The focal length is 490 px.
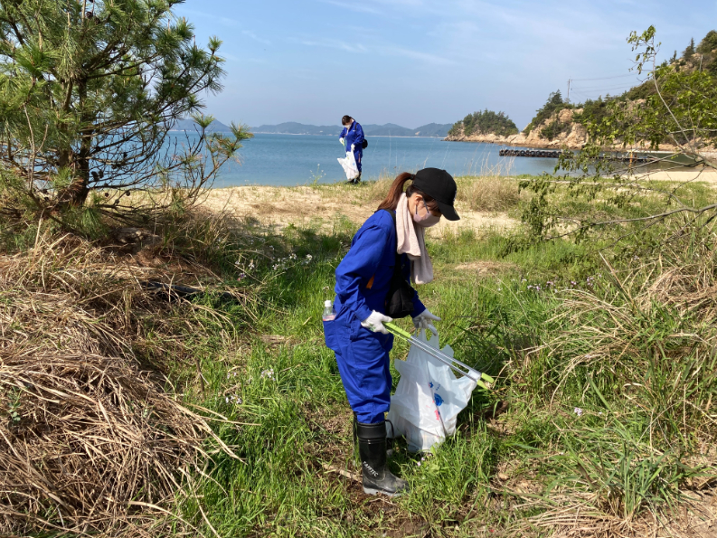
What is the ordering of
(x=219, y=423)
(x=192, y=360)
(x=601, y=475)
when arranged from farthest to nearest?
(x=192, y=360)
(x=219, y=423)
(x=601, y=475)

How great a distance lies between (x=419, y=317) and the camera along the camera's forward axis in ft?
9.14

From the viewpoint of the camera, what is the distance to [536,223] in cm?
445

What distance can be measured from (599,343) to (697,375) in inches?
20.5

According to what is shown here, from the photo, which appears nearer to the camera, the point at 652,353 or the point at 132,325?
the point at 652,353

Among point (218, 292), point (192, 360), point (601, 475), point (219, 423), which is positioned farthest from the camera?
point (218, 292)

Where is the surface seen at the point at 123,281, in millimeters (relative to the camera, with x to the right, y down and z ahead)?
(-1711, 92, 3546)

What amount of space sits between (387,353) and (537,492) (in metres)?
0.99

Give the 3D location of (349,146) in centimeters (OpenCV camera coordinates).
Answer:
(-22, -298, 1193)

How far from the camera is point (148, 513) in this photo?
213cm

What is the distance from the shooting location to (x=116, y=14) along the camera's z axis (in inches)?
146

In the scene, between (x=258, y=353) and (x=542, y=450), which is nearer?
(x=542, y=450)

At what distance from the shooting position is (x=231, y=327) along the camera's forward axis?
382cm

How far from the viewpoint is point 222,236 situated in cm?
506

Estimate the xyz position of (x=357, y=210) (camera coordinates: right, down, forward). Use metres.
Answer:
(-0.02, -1.06, 8.77)

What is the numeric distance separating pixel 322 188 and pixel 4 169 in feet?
25.0

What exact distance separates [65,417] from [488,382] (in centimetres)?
209

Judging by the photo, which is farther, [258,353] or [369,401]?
[258,353]

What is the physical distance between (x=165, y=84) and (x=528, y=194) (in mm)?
7892

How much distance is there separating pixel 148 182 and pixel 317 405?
276 centimetres

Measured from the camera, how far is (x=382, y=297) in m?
2.49

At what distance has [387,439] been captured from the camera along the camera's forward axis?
2.78 metres

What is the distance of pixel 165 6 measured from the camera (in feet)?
12.9
